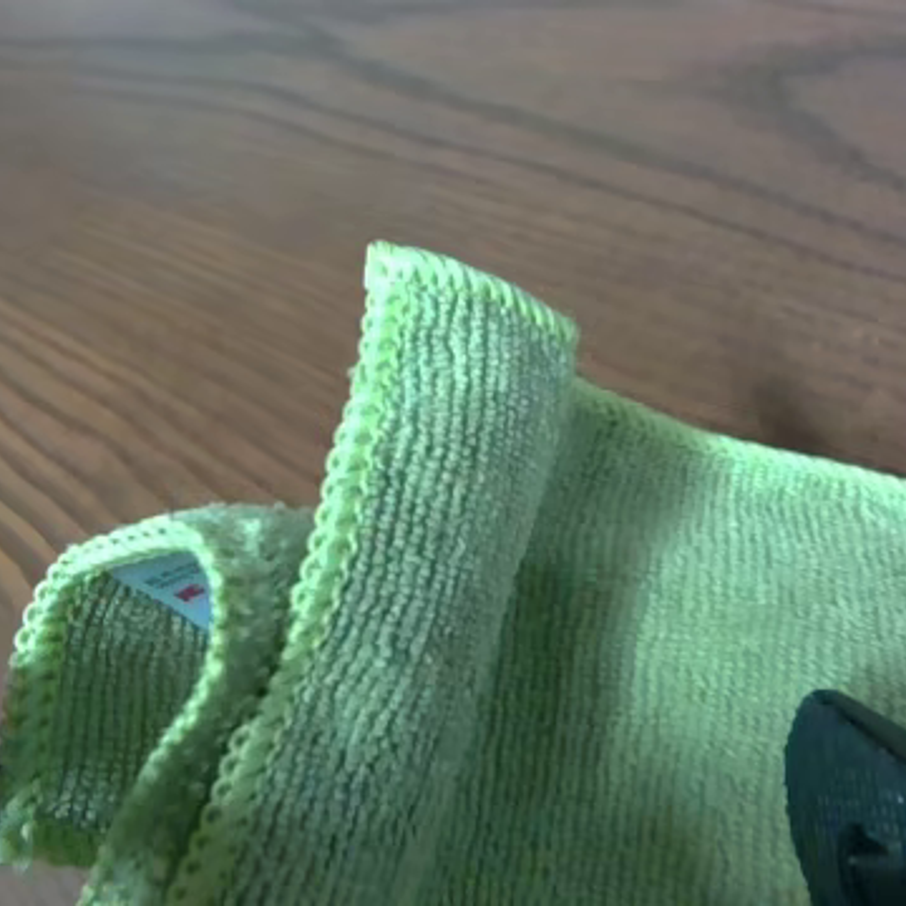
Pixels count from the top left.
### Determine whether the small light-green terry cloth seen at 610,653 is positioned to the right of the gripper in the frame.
yes

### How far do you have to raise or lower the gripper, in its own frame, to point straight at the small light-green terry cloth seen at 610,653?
down: 2.6 cm

